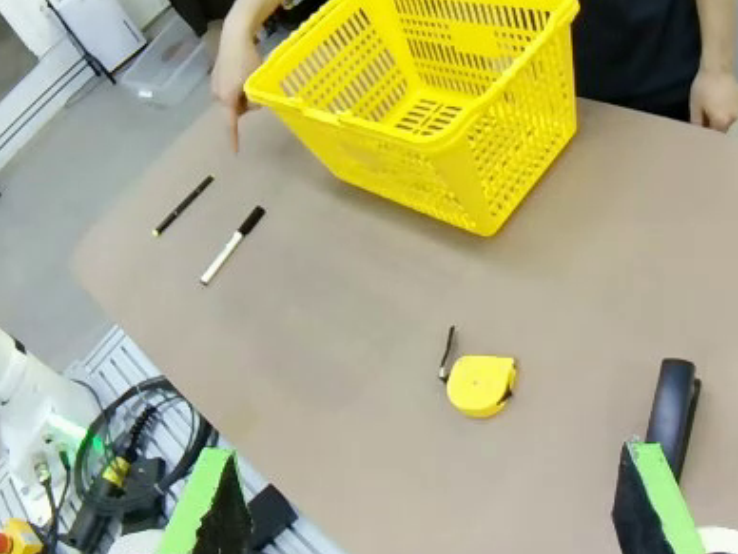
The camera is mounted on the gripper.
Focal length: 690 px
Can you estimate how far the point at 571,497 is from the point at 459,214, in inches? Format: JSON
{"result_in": 12.8}
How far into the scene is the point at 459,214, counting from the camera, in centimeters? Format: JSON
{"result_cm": 73.5}
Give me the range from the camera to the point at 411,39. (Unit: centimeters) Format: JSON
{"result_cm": 90.4}
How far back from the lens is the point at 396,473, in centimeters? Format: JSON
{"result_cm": 63.9}
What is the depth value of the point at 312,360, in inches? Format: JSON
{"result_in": 30.3}
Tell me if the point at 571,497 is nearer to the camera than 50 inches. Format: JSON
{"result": true}
